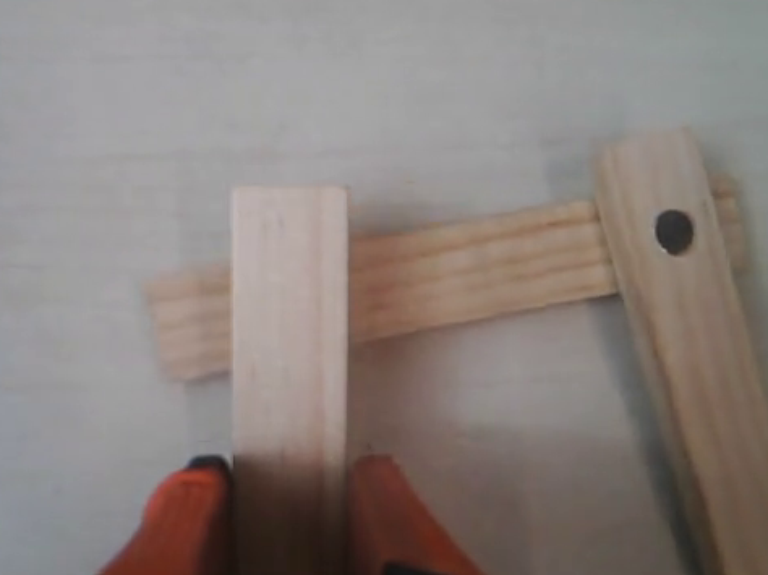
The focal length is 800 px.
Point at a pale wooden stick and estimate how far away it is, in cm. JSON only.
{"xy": [289, 229], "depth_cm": 10.9}
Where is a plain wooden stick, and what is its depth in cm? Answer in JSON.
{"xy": [692, 337], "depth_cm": 13.2}
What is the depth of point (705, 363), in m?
0.132
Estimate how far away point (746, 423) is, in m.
0.132
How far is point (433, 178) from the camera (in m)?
0.147
